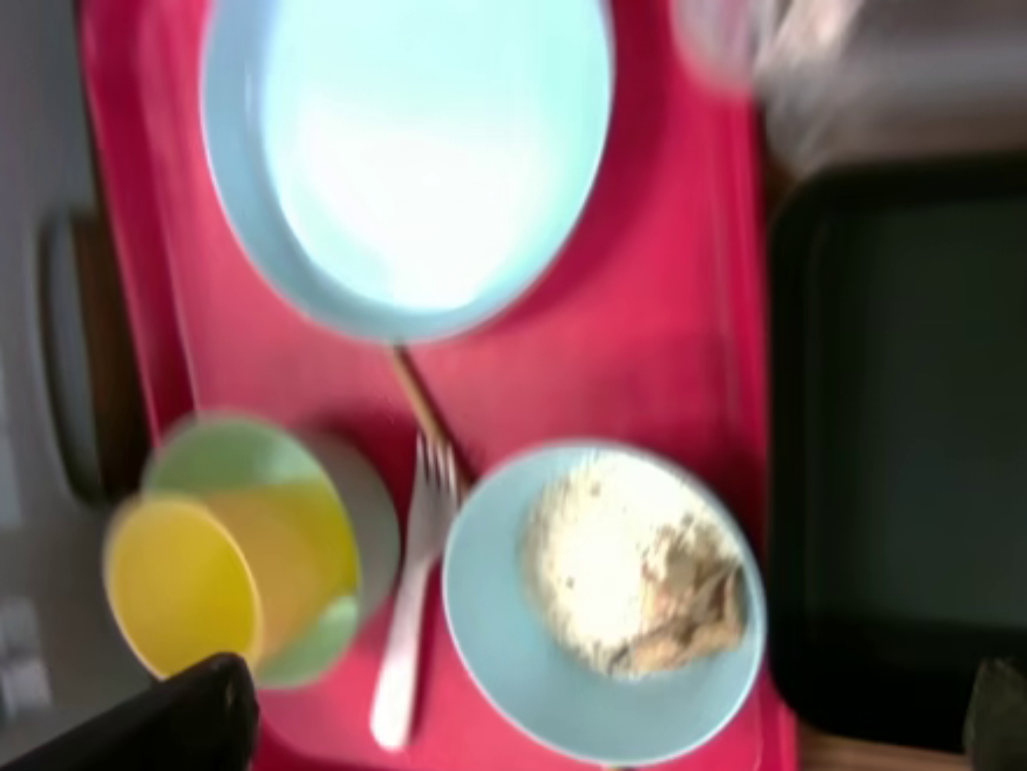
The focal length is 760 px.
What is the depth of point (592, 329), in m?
0.299
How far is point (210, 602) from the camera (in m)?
0.289
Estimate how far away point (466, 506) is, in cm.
28.5
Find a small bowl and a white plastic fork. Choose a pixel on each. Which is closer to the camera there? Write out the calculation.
Small bowl: pixel (608, 720), depth ≈ 29.7 cm
White plastic fork: pixel (438, 490), depth ≈ 32.9 cm
Compare the depths: 29.7 < 32.9
Answer: small bowl
